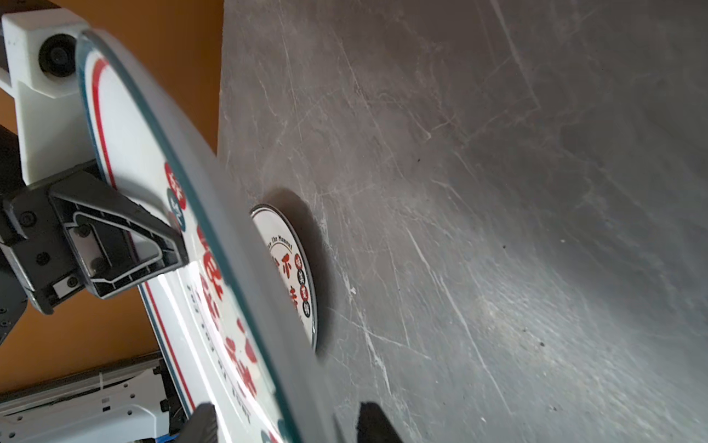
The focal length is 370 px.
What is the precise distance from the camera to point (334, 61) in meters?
0.336

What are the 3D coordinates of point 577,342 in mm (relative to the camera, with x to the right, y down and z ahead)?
(109, 57, 213)

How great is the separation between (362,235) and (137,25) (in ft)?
1.494

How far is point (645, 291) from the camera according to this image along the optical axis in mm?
190

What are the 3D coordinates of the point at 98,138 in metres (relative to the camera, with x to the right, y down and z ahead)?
(-0.125, -0.038, 0.161)

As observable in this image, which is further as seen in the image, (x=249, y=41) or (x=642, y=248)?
(x=249, y=41)

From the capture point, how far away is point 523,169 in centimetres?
22.2

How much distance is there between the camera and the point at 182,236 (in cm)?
15.8

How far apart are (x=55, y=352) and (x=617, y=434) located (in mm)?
837

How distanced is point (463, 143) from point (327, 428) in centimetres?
21.2

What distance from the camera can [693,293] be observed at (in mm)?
179

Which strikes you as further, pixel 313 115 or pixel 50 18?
pixel 313 115

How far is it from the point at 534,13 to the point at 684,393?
174mm

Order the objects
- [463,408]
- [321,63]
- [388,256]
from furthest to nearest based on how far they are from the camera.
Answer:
[321,63] > [388,256] > [463,408]

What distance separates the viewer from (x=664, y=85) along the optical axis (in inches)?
6.94

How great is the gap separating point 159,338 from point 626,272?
289 millimetres

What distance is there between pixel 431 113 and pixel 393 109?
3.6cm

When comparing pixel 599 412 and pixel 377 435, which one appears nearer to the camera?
pixel 377 435

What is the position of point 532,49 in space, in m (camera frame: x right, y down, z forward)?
(0.090, -0.084, 0.211)

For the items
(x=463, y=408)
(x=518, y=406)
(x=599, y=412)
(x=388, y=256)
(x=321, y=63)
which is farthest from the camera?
(x=321, y=63)

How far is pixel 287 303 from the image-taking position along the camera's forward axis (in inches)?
2.71

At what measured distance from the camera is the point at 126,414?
0.394 m

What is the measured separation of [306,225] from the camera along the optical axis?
0.403m
